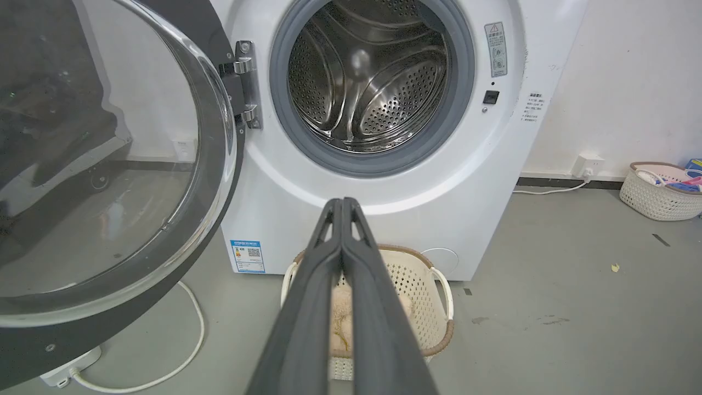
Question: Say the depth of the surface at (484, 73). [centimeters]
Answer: 43.5 centimeters

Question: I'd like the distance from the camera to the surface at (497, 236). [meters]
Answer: 0.885 meters

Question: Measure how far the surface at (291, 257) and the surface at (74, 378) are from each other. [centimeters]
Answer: 46.6 centimeters

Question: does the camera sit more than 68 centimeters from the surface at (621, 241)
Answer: Yes

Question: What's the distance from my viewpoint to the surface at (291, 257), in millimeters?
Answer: 639 millimeters

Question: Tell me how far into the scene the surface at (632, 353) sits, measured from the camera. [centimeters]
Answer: 56.5 centimeters

